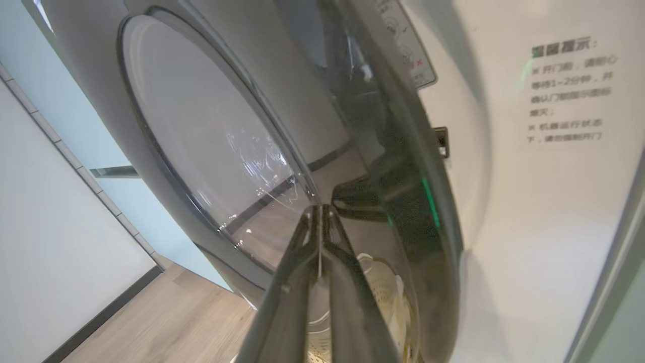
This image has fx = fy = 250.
### closer one? the surface at (537, 285) / the surface at (500, 41)
Pretty sure it's the surface at (500, 41).

### Can you tell how far the surface at (505, 53) is from the camera? In m, please. Roughly is fine.
0.10 m or so.

### distance the surface at (460, 18) and the surface at (500, 41)
In m, please. Roughly is fine.
Approximately 0.02 m.

